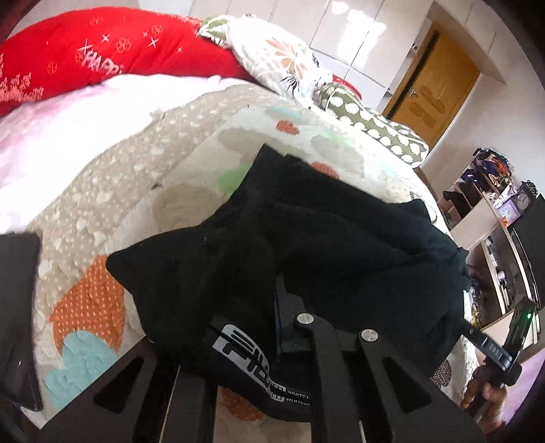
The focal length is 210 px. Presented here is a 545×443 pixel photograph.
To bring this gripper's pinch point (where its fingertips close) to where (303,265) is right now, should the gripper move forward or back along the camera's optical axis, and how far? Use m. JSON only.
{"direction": "forward", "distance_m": 0.025}

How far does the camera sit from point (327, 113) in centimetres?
55.2

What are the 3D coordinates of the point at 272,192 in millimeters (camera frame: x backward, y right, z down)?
(-191, 9, -28)

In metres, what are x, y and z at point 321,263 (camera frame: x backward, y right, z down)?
(-0.158, 0.046, 0.032)

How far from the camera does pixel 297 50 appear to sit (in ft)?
1.696

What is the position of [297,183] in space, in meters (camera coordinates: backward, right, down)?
(-0.203, 0.035, -0.039)

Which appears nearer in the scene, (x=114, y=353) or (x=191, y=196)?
(x=114, y=353)

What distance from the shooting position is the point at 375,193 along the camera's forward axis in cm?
34.7

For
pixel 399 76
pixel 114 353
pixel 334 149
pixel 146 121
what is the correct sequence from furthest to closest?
pixel 399 76, pixel 334 149, pixel 146 121, pixel 114 353

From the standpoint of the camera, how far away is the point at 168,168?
0.711ft

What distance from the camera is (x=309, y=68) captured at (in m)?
0.558

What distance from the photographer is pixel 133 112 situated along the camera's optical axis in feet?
0.874

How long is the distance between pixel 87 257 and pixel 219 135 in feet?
0.798

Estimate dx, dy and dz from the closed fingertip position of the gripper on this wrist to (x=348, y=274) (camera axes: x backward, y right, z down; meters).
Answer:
(-0.033, 0.073, 0.008)

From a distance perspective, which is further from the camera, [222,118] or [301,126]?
[301,126]

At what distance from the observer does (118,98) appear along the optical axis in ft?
1.008

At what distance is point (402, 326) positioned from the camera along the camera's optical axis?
147 mm

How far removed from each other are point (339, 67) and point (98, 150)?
6.736 feet

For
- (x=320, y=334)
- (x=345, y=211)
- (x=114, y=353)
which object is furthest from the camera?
(x=345, y=211)

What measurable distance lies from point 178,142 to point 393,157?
1.992ft

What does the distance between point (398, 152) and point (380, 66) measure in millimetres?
1608

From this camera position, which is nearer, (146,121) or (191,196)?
(191,196)

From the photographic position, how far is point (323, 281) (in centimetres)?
15.9

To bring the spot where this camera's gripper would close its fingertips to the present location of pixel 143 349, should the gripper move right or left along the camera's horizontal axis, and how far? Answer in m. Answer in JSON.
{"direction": "left", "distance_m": 0.043}

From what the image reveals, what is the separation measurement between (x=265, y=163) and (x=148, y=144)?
0.158 meters

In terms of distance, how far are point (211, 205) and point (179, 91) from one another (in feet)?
1.052

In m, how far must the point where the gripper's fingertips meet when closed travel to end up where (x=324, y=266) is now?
0.057
